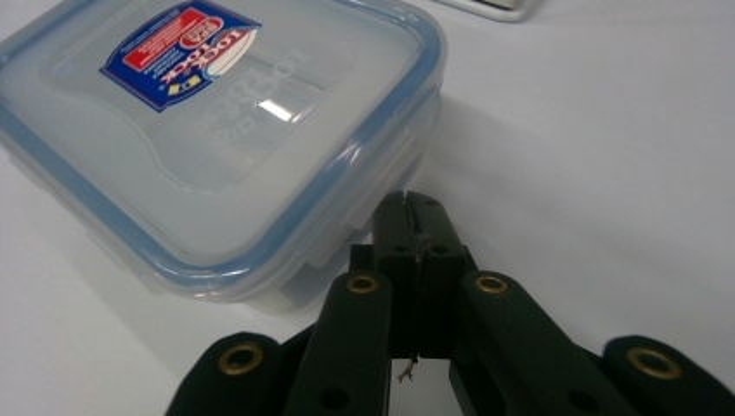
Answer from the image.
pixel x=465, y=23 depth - 0.171 metres
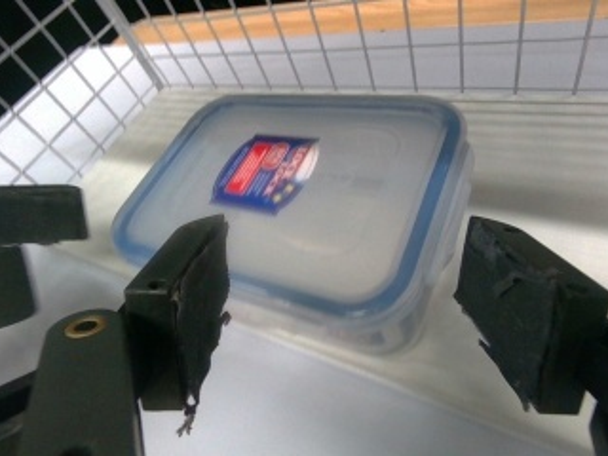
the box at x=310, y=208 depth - 0.139 metres
